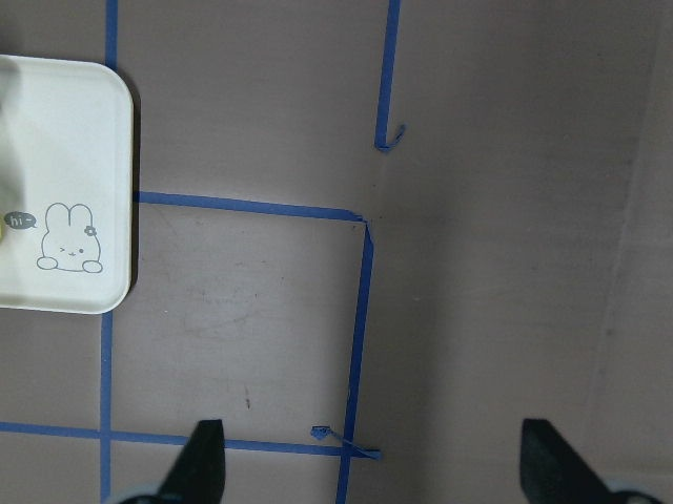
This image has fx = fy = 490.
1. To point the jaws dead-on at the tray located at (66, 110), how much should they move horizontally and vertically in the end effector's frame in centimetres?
left: 25.3 centimeters, then up: 15.2 centimeters
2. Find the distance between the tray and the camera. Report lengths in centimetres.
42.7 centimeters
